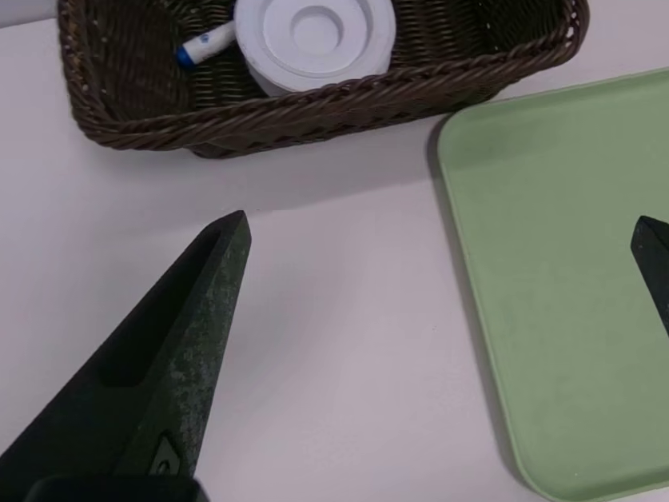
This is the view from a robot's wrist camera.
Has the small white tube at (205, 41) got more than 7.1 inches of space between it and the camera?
Yes
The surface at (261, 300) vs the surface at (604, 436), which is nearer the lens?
surface at (604, 436)
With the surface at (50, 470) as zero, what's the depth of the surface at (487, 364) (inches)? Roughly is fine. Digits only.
10
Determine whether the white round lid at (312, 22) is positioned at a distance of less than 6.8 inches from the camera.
No
